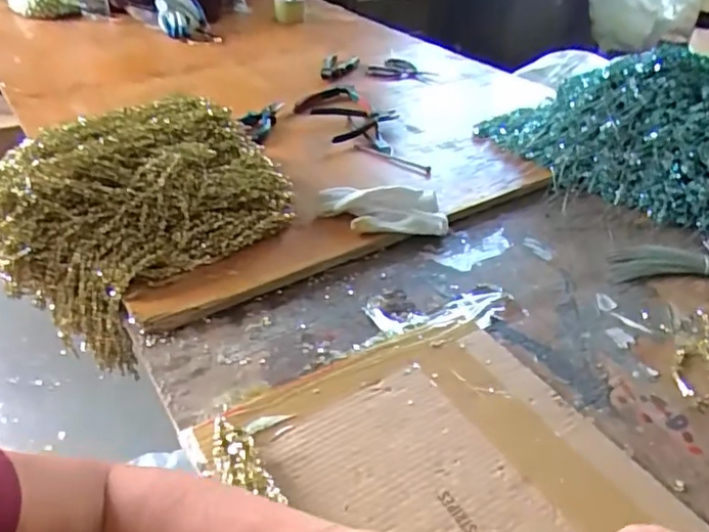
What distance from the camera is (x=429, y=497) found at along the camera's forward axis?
1.467 ft

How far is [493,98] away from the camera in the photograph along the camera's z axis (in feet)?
4.035

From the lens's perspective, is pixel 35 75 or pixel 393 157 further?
pixel 35 75

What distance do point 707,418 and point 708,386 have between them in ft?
0.133

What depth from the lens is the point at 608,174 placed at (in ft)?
2.631

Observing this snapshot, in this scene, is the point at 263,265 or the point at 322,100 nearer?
the point at 263,265

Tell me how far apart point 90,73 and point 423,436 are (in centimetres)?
101.2

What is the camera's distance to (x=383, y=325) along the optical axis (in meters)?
0.613

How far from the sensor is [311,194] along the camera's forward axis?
0.777 m

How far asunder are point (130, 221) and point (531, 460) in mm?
474

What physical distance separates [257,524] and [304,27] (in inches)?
54.34

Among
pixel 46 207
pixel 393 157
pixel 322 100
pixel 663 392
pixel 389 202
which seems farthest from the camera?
pixel 322 100

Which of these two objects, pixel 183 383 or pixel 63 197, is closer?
pixel 183 383

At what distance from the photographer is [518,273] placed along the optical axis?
2.219ft

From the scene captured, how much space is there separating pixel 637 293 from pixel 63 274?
24.58 inches

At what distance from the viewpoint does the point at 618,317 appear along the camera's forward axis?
61.2cm

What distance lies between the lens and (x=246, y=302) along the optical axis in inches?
24.98

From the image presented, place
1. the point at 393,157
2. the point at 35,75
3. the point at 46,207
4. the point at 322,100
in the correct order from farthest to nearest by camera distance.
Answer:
the point at 35,75, the point at 322,100, the point at 393,157, the point at 46,207

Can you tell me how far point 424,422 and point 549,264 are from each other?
0.287 meters

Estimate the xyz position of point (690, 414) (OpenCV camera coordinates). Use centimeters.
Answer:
(30.1, 13.3, 50.9)

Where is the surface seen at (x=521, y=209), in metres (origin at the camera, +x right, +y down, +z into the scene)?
(0.230, -0.078, 0.802)

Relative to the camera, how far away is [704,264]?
67.0 centimetres

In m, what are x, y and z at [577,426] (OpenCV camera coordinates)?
(0.194, 0.139, 0.499)
